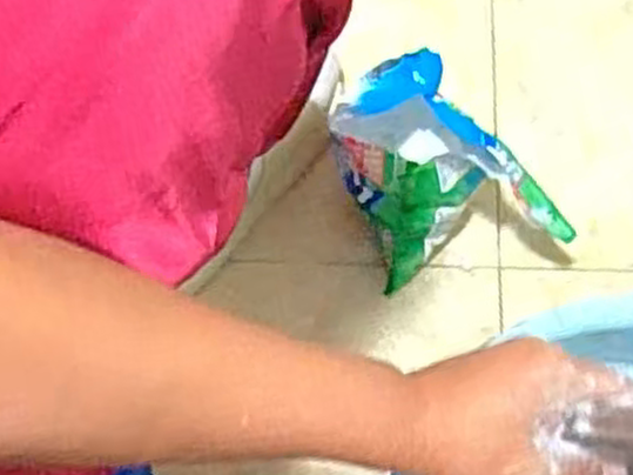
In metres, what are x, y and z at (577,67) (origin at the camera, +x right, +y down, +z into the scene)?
(0.252, -0.164, 0.886)

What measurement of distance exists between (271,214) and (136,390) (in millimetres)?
469

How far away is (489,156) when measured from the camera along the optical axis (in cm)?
72.4

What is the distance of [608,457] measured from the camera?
1.380ft

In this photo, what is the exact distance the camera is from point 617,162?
86.0 cm

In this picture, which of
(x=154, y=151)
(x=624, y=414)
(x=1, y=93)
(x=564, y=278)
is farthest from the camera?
(x=564, y=278)

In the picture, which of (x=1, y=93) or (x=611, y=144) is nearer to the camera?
(x=1, y=93)

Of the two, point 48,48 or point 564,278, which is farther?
point 564,278

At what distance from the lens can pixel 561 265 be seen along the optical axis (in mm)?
805

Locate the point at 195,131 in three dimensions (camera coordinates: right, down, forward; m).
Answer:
(-0.049, -0.043, 0.377)

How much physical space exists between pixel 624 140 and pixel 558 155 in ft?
0.212

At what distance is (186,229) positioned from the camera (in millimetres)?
404

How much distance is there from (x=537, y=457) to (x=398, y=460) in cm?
6.1

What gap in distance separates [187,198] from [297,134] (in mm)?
379

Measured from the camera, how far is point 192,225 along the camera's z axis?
15.98 inches

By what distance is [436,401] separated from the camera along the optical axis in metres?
0.401

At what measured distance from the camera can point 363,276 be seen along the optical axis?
2.650 ft

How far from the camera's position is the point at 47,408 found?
32.7 cm

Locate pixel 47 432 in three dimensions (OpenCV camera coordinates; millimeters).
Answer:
(-95, 69, 330)

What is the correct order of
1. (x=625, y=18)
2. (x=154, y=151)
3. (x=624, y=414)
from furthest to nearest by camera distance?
(x=625, y=18), (x=624, y=414), (x=154, y=151)

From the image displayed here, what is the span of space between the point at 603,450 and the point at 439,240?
393mm

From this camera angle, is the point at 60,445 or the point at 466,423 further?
the point at 466,423

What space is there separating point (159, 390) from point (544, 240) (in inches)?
21.17
